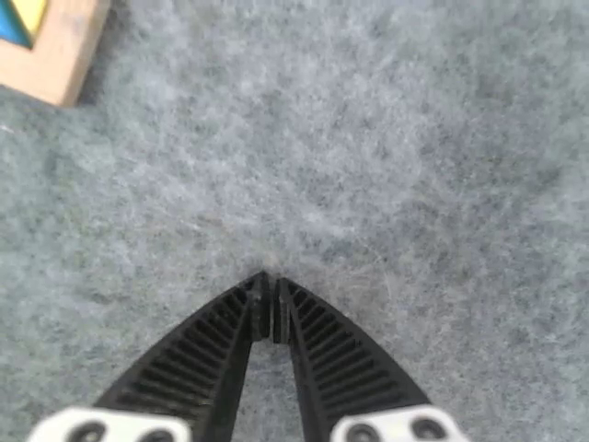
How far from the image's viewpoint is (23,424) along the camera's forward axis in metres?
0.12

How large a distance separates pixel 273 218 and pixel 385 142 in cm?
3.9

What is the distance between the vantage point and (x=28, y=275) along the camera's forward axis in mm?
111

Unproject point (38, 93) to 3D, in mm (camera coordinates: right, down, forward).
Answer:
(-62, -30, 97)

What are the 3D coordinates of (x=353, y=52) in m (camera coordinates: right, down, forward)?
(0.014, -0.046, 0.114)

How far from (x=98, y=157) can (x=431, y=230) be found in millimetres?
96

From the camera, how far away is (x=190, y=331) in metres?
0.10

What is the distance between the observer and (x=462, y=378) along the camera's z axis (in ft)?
0.45

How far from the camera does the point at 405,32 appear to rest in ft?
0.38

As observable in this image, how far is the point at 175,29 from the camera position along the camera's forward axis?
106mm

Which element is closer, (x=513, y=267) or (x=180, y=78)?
(x=180, y=78)

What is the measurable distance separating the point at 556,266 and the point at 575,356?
0.03m

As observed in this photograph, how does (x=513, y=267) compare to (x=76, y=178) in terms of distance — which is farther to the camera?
(x=513, y=267)

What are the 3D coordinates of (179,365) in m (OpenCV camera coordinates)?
(-0.027, 0.031, 0.089)

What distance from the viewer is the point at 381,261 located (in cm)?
12.5

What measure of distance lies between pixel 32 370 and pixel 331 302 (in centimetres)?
8.7

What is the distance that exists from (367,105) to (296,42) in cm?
2.6

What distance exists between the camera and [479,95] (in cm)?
12.1

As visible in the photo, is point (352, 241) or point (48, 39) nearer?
point (48, 39)

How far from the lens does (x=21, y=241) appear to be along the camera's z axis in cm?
10.9

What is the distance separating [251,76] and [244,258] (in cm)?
5.0
